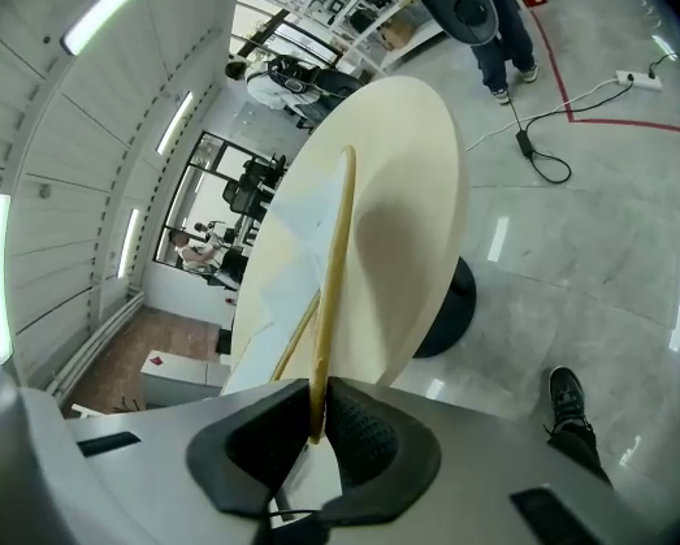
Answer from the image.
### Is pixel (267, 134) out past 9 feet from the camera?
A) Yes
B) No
A

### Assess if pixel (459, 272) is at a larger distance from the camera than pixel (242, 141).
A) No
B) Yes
A

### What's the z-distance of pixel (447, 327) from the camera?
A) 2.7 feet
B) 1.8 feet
A

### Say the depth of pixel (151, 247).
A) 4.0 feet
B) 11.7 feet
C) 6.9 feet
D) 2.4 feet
B

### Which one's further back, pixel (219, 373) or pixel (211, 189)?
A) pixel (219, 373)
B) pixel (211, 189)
B

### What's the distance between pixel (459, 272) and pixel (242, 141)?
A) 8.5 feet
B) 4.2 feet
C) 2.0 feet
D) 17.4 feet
D

